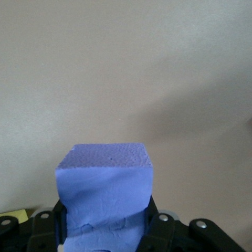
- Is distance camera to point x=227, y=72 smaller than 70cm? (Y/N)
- Y.
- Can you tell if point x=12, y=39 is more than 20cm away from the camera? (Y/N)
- Y.
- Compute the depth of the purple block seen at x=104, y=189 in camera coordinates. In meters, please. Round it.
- The purple block seen at x=104, y=189 sits about 0.12m away.
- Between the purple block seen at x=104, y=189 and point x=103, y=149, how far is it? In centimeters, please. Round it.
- Somewhere around 4cm.
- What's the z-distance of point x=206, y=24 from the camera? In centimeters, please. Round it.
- Estimated at 30cm.
